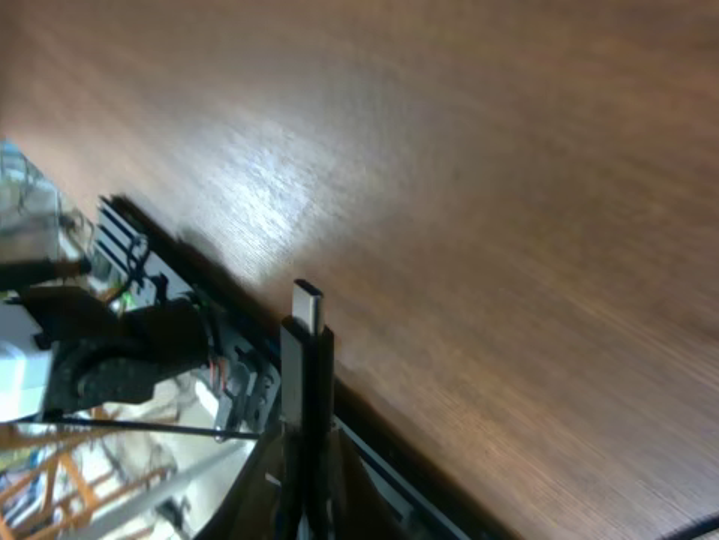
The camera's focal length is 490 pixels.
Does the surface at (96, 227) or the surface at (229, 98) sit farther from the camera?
surface at (96, 227)
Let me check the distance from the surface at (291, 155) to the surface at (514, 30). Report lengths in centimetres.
16.5
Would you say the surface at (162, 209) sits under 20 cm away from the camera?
no
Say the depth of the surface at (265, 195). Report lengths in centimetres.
37.2
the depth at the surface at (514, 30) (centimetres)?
25.1
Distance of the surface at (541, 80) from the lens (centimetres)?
24.8
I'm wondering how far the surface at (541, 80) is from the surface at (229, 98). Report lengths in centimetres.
23.5
